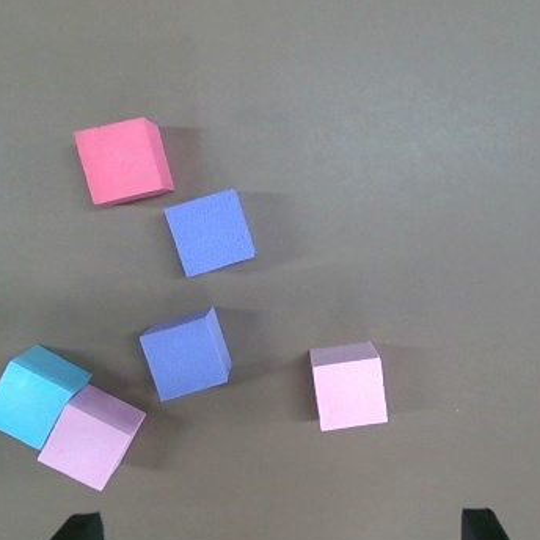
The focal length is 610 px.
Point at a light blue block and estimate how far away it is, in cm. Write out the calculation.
Location: (40, 380)
Edges: (13, 435), (57, 357)
Apparent size = √((57 − 13)² + (435 − 357)²) = 90 px
Physical size ≈ 7.7 cm
Depth = focal length × physical size / apparent size = 610 × 7.7 / 90 = 52.2 cm
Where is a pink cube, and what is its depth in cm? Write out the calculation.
Location: (123, 156)
Edges: (86, 171), (163, 151)
Apparent size = √((163 − 86)² + (171 − 151)²) = 80 px
Physical size ≈ 6.5 cm
Depth = focal length × physical size / apparent size = 610 × 6.5 / 80 = 49.6 cm
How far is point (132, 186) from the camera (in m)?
0.50
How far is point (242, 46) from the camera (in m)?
0.54
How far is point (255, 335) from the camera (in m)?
0.59
